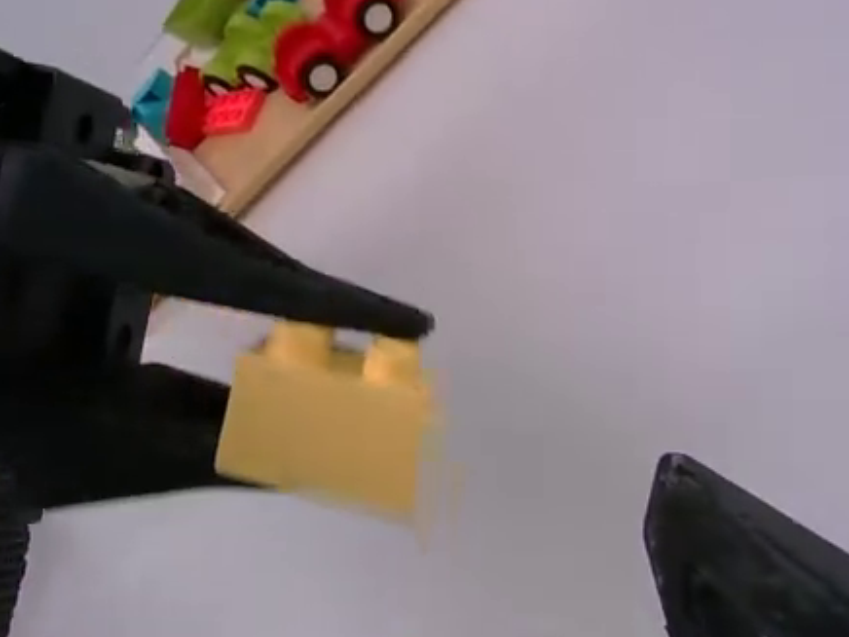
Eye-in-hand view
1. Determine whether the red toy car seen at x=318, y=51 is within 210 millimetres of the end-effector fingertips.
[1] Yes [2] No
2
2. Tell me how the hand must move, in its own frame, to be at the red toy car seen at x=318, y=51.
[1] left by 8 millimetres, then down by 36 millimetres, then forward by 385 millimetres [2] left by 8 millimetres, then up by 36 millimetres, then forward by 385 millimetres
1
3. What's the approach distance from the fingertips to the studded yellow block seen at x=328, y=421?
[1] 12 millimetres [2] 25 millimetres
2
